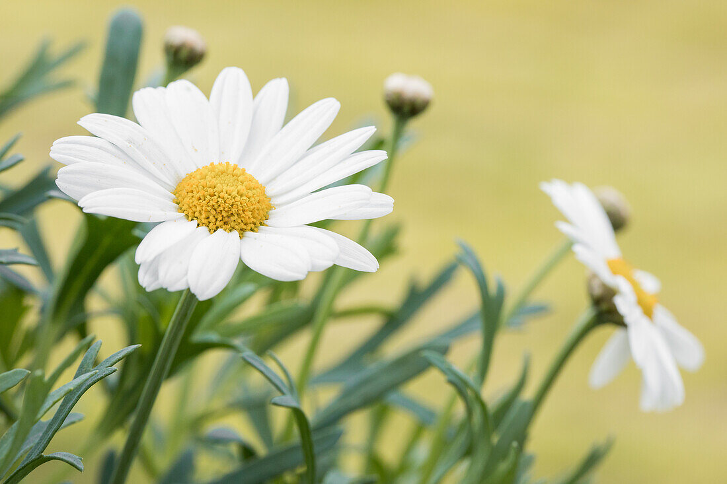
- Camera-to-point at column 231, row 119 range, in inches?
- 6.2 inches
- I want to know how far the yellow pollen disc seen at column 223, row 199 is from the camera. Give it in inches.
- 5.7 inches
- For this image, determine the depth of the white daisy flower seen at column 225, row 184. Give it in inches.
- 5.8 inches
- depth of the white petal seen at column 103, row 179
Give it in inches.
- 5.5 inches
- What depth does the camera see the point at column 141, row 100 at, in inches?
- 6.1 inches
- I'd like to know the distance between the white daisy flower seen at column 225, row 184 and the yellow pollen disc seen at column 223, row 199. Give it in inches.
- 0.2 inches
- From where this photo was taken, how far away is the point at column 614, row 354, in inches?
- 8.3 inches
